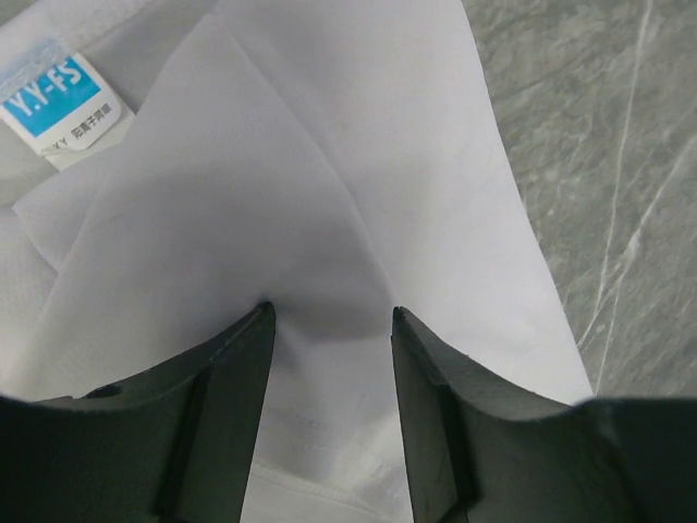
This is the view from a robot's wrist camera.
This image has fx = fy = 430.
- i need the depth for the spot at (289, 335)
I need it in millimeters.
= 158
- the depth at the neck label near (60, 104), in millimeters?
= 110
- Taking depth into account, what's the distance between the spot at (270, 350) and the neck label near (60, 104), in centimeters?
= 9.3
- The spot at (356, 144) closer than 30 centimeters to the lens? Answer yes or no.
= Yes.
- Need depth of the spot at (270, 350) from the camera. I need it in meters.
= 0.146
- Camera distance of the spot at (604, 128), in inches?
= 8.7
